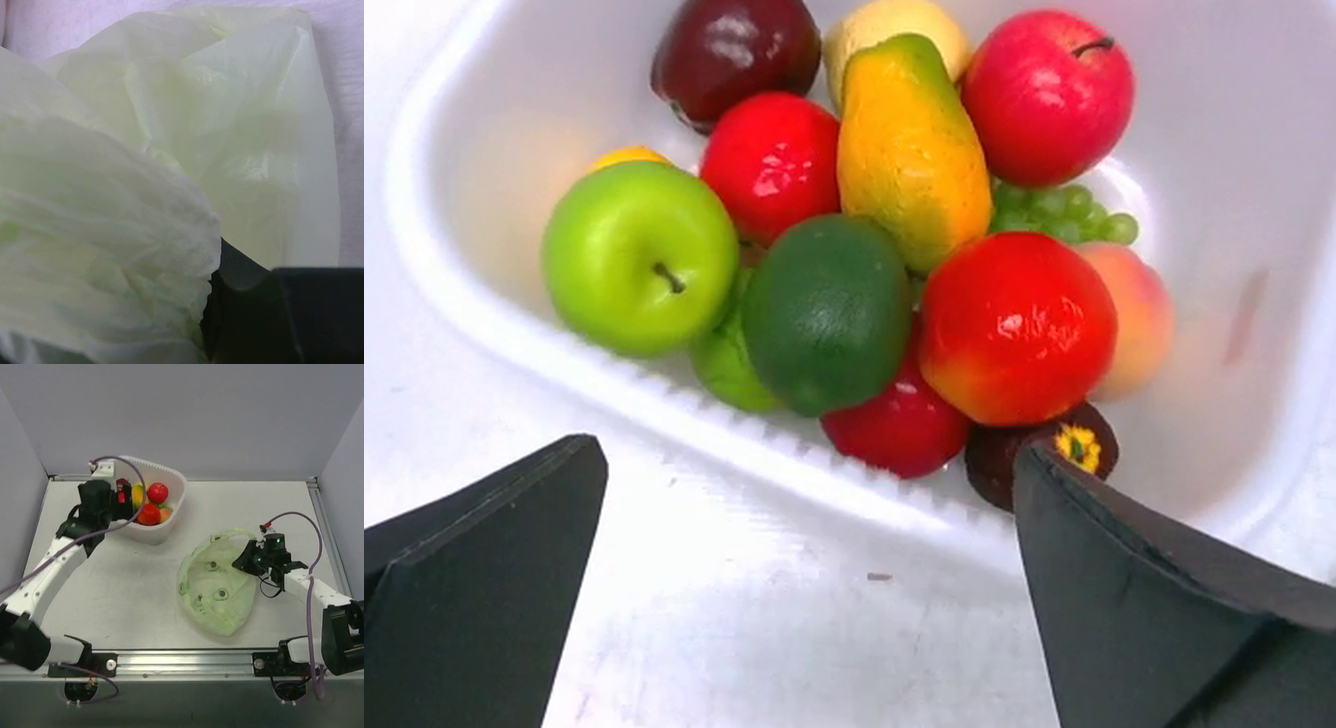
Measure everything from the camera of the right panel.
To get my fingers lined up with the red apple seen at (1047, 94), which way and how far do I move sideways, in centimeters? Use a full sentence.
The left/right displacement of the red apple seen at (1047, 94) relative to the tool tip is 9.9 cm right.
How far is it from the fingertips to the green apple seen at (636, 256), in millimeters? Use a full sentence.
The separation between the fingertips and the green apple seen at (636, 256) measures 170 mm.
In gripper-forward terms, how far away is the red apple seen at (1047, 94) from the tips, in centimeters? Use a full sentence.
Counting only the direction the gripper points, the red apple seen at (1047, 94) is ahead of the jaw tips by 23.3 cm.
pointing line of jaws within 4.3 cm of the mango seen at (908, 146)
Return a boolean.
false
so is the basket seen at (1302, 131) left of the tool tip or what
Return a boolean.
false
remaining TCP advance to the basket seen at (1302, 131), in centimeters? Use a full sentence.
Along the gripper's pointing direction, the basket seen at (1302, 131) lies ahead of the fingertips by 19.7 cm.
